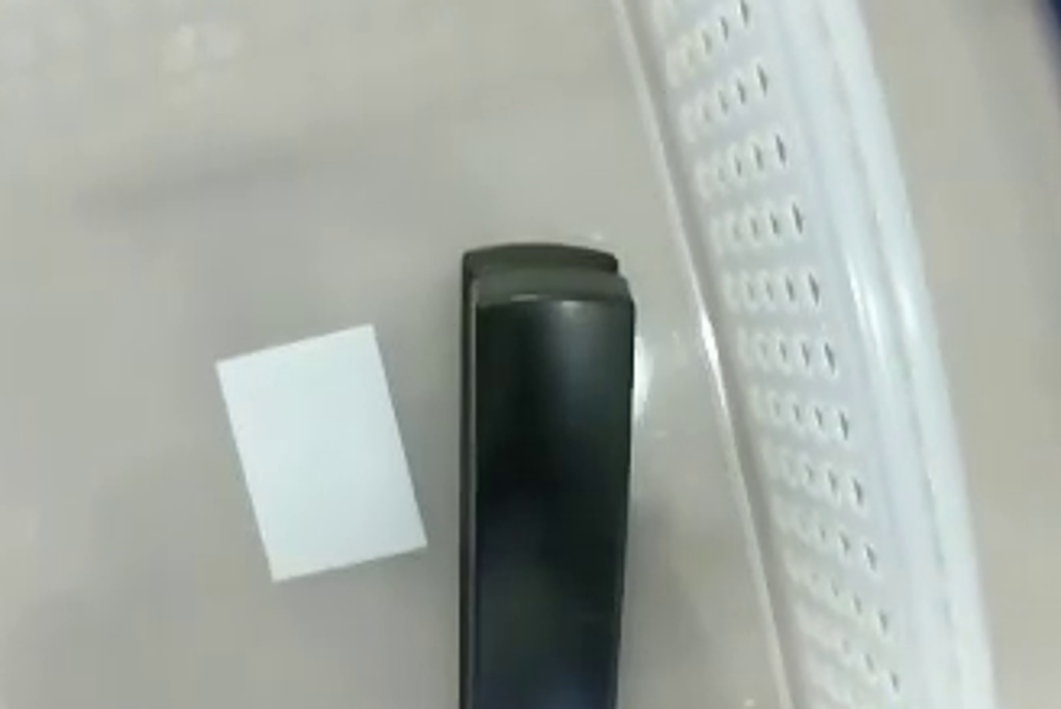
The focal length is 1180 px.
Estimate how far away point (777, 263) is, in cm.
20.5
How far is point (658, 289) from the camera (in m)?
0.249
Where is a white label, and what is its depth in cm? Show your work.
Position in the image: (312, 409)
Opposite edges: (294, 346), (349, 565)
Span in pixels = √((349 - 294)² + (565 - 346)²) = 226 px
Physical span ≈ 4.9 cm
Distance = focal length × physical span / span in pixels = 1180 × 4.9 / 226 = 25.6 cm
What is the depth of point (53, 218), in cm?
24.5
